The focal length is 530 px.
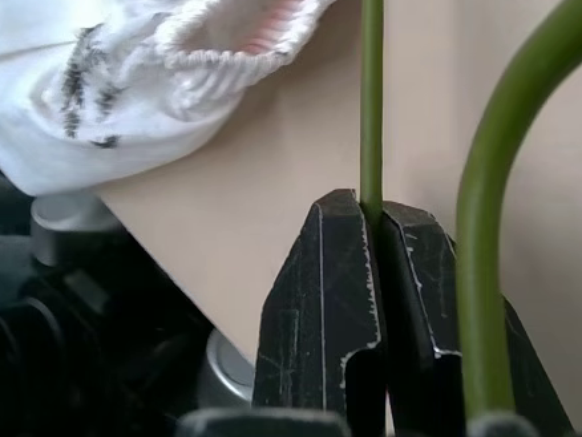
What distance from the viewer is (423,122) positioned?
0.383ft

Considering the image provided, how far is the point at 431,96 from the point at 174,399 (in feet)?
0.900

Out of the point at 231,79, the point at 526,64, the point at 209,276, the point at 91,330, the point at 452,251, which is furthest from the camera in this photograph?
the point at 91,330

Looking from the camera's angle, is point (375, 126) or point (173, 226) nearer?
point (375, 126)

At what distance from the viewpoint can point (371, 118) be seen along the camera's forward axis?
9.8 centimetres

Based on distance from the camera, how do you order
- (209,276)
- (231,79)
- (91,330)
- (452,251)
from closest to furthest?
(452,251), (231,79), (209,276), (91,330)

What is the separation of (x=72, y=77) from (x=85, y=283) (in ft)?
0.745

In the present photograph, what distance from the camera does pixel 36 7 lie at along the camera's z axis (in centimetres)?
22.0

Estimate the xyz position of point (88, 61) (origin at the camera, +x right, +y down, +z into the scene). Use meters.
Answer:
(-0.057, -0.045, 0.150)

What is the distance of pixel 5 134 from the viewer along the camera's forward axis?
21.8 cm

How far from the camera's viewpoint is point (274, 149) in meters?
0.145

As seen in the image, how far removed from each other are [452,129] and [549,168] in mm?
22

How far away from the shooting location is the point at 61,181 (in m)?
0.204

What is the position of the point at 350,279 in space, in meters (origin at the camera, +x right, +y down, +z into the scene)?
(0.008, 0.008, 0.066)

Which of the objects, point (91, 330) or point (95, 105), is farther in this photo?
point (91, 330)

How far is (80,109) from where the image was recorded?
159 millimetres

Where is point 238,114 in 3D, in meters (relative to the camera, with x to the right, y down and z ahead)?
(-0.015, -0.030, 0.152)

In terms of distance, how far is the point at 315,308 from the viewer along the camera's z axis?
6.3cm

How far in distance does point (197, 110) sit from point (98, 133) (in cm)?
3.6

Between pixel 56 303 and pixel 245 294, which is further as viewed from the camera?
pixel 56 303

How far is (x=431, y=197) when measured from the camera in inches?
4.58

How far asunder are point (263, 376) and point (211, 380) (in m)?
0.275

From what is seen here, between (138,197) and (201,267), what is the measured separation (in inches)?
1.55
